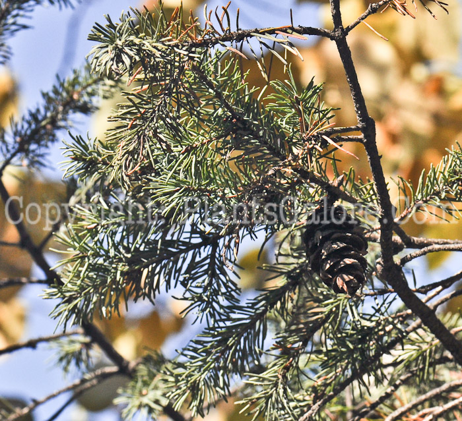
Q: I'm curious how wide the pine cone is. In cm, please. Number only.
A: 4.0
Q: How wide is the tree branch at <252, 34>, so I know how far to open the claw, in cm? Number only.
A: 0.5
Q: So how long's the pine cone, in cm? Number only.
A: 6.3
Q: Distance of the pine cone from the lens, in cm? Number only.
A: 51.9
